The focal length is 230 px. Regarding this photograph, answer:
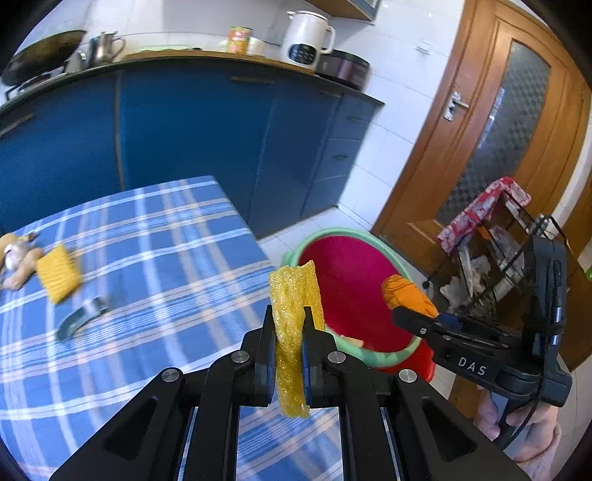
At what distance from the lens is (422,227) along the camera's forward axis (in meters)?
1.178

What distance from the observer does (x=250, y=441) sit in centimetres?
14.1

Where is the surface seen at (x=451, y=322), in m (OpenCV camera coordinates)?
(0.153, 0.067, 0.171)

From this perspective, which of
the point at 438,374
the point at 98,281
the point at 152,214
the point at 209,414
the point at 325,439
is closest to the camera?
the point at 209,414

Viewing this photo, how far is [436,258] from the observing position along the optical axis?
117.3cm

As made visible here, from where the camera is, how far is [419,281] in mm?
1212

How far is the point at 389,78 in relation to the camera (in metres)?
0.907

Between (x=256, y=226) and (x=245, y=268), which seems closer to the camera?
(x=245, y=268)

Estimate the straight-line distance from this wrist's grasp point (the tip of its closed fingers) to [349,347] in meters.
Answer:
0.145

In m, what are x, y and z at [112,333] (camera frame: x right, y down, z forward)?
(-0.181, 0.081, 0.167)

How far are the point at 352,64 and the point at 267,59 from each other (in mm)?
679

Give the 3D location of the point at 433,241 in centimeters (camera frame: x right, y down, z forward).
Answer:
(83.6, -6.8, 115.9)

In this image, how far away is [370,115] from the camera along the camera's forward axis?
3.486 ft

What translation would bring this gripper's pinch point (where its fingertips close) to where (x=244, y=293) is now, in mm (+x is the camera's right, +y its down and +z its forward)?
(-52, 11, 118)

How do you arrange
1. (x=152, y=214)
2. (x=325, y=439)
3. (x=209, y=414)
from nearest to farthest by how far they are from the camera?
(x=209, y=414)
(x=325, y=439)
(x=152, y=214)

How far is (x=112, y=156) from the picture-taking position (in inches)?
14.68

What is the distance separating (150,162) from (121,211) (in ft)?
0.837

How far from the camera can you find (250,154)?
0.704 meters

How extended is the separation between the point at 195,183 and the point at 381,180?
1.165m

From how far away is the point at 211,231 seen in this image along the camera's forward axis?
12.08 inches

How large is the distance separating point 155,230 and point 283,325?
268mm

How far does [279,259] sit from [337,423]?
0.911 metres

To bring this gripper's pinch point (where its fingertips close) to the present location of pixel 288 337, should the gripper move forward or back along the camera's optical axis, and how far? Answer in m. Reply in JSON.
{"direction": "back", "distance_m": 0.035}

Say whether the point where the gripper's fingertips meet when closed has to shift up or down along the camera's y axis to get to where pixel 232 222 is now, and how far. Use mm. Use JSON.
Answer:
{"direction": "up", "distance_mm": 81}

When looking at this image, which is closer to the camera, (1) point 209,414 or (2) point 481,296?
(1) point 209,414

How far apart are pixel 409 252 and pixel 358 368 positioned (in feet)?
4.646

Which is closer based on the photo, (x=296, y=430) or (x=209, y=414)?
(x=209, y=414)
